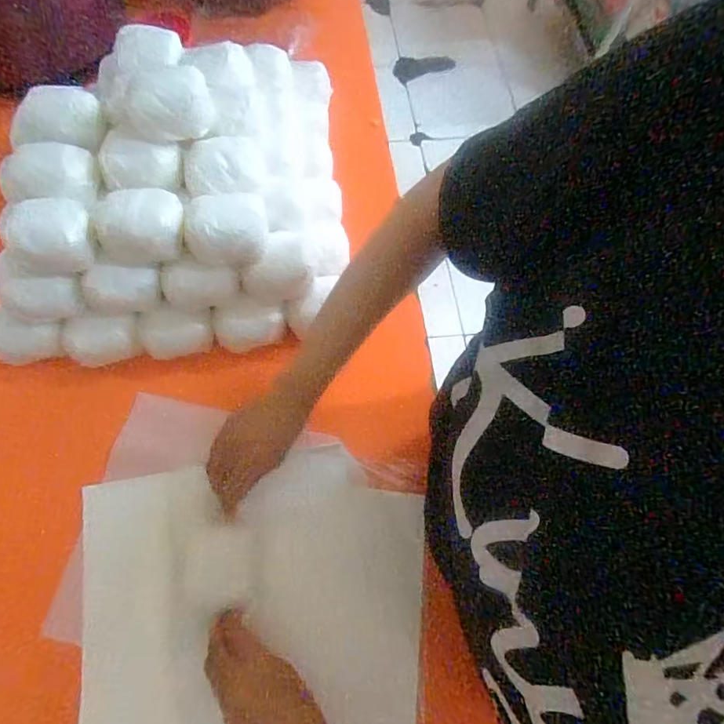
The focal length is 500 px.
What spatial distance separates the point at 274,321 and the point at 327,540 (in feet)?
0.731

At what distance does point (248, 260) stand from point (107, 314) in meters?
0.158

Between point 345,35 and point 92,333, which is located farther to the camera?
point 345,35

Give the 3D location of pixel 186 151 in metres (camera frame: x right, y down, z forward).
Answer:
(-0.174, -0.207, 0.478)

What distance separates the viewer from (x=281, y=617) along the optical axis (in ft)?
1.428

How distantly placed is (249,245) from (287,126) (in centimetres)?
17.3

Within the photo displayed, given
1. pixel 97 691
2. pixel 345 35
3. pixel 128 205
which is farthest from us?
pixel 345 35

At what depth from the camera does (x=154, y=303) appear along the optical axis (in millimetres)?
494

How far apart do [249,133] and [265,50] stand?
0.123 meters

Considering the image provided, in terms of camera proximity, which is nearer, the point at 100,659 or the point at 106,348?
the point at 100,659

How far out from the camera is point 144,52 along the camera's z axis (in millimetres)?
519

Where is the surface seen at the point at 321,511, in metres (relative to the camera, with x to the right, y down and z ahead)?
(-0.041, 0.144, 0.488)

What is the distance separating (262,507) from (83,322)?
26.2cm

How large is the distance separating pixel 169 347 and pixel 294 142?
10.57 inches

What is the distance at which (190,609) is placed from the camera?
0.421 meters

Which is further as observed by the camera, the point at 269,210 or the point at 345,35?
the point at 345,35

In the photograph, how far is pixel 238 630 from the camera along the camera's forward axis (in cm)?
42.2

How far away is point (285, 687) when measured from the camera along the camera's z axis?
0.400 m

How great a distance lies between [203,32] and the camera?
2.046 ft

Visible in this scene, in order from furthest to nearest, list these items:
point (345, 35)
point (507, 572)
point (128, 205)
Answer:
point (345, 35), point (128, 205), point (507, 572)

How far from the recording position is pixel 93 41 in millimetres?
590

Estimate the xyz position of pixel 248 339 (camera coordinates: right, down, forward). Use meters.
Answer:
(-0.122, -0.024, 0.523)

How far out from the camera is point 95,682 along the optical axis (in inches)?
14.95
